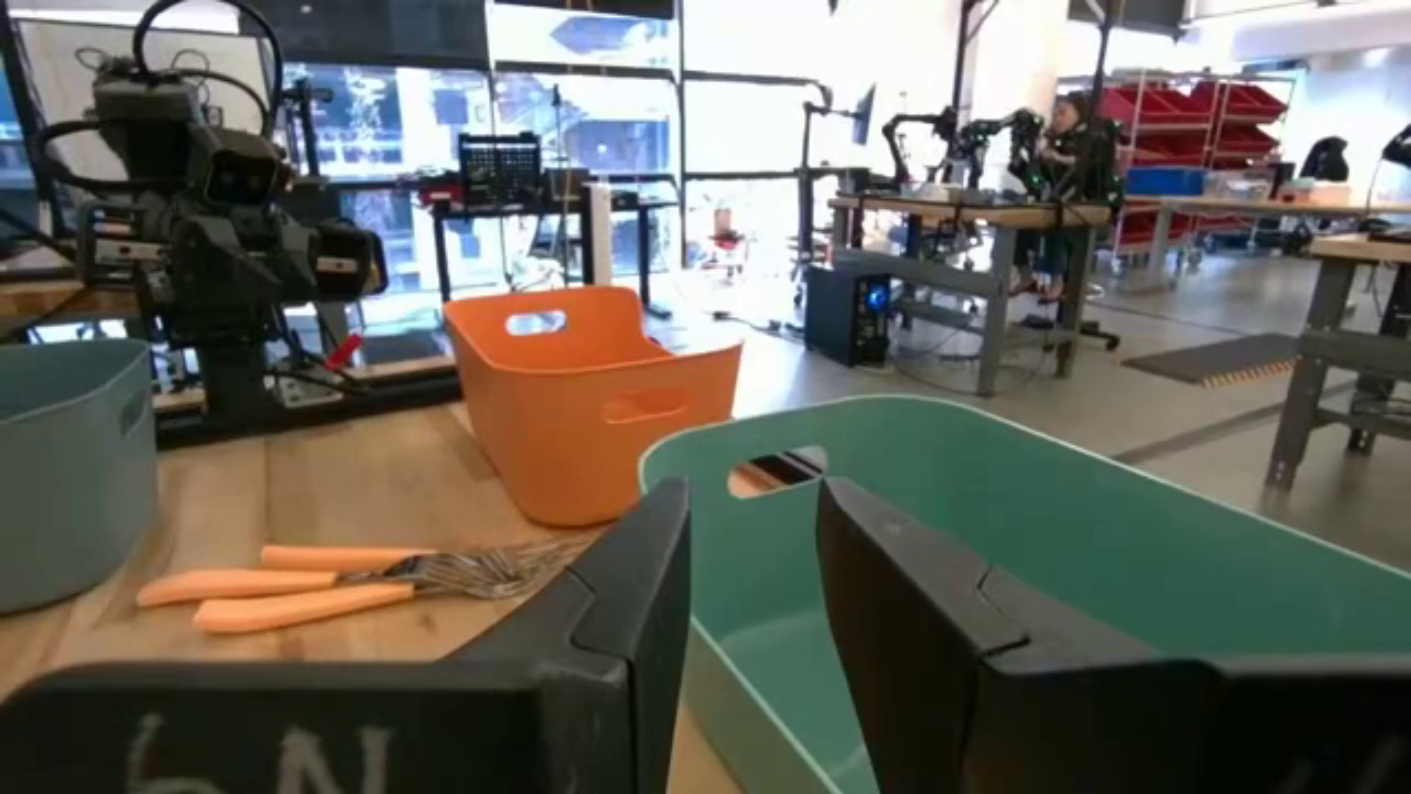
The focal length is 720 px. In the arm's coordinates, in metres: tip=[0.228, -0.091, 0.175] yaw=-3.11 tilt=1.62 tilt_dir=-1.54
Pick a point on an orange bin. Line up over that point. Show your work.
Orange bin: at (580, 389)
Spot straight below the gripper: below the image
Error right in the image ≈ -0.084 m
Error up in the image ≈ 0.322 m
Image right, in the arm's axes = (cos(yaw), sin(yaw)) = (cos(-3.11), sin(-3.11)) = (-1.000, -0.032)
Image up, in the arm's axes = (-sin(yaw), cos(yaw)) = (0.032, -1.000)
Move = error right · image right + error up · image up = -0.084 · (-1.000, -0.032) + 0.322 · (0.032, -1.000) = (0.094, -0.319) m
New position = tip + move = (0.228, -0.091) + (0.094, -0.319) = (0.322, -0.410) m
Length of the move = √(0.094² + (-0.319)²) = 0.333 m
Lined up already (within 0.02 m)? 0.333 ≥ 0.02, so no
